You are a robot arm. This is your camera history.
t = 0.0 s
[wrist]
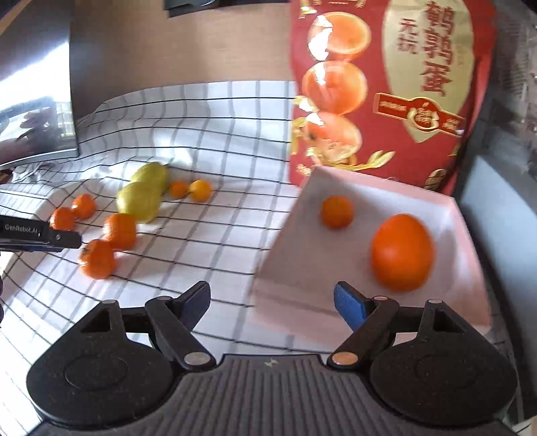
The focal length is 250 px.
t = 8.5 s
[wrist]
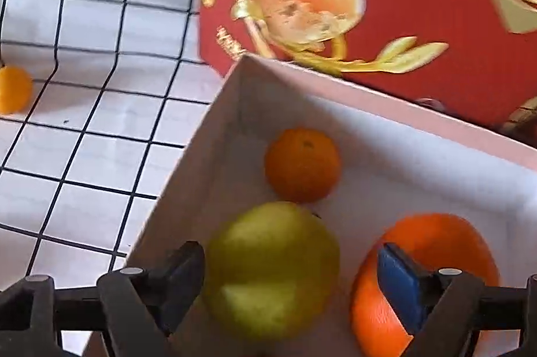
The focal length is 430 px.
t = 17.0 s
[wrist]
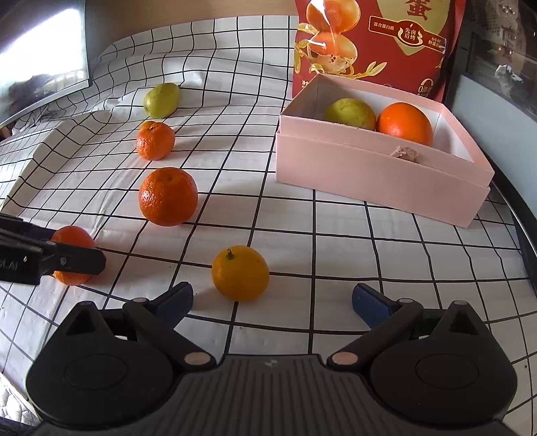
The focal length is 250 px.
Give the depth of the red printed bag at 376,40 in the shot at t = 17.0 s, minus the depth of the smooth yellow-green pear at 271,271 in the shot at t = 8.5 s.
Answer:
9.1 centimeters
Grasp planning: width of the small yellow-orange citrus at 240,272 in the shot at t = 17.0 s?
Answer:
3.4 centimeters
